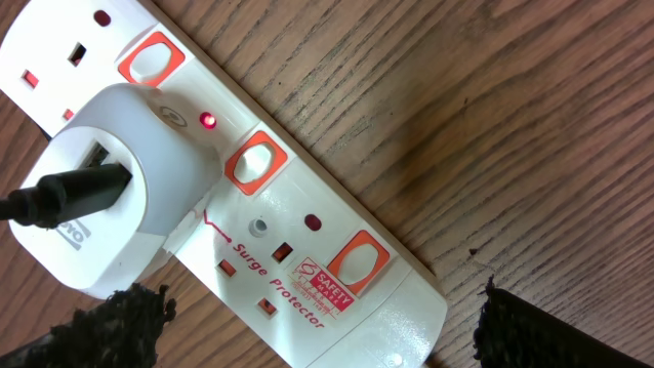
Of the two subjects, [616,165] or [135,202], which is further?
[616,165]

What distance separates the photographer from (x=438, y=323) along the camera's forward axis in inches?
4.95

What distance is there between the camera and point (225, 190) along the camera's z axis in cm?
12.5

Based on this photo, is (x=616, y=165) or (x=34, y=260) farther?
(x=34, y=260)

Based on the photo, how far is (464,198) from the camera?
13.8 centimetres

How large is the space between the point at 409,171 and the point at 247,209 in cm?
6.8

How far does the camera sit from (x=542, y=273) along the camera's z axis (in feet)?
0.46

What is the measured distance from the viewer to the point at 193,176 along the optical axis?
9.8 centimetres

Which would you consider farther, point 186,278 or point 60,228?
point 186,278

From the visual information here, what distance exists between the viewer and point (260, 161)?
0.12 m

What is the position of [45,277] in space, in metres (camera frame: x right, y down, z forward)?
(-0.153, 0.051, 0.177)

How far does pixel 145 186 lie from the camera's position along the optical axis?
0.301 feet

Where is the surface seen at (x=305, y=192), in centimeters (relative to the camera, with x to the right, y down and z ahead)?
(-0.8, 0.3, 12.5)

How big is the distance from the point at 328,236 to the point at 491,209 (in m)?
0.07

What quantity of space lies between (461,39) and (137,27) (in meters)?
0.12

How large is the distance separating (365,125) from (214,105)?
60 mm

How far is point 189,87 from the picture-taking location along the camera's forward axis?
0.12 meters

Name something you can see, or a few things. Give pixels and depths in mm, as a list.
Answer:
- white adapter (181, 154): 95 mm
